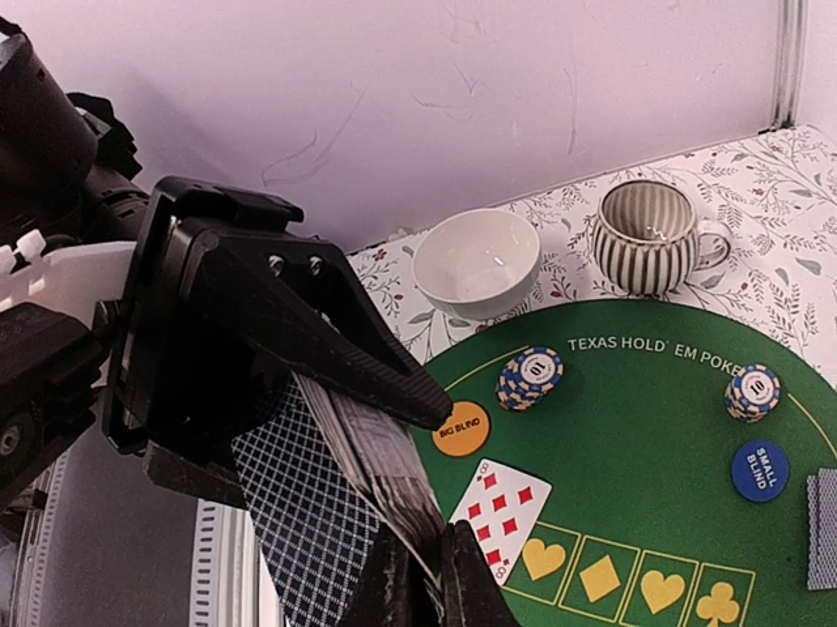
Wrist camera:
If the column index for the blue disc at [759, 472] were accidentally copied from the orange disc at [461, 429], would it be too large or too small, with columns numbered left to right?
too small
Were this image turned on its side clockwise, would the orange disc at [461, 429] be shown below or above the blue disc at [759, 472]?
above
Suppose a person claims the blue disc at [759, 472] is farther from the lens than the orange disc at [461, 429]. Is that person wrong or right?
wrong
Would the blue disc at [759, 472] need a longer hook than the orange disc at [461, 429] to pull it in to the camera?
no
